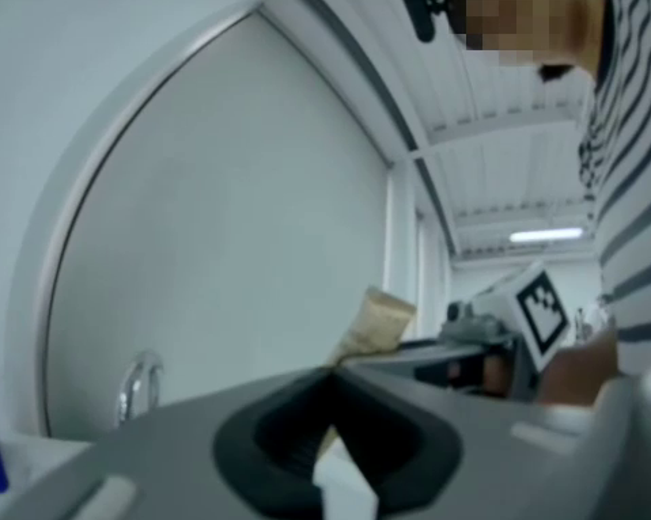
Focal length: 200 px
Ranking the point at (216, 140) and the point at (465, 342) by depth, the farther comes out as the point at (216, 140).
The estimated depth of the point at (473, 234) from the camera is 119.9 inches.
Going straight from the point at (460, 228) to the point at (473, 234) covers 25.2 inches.
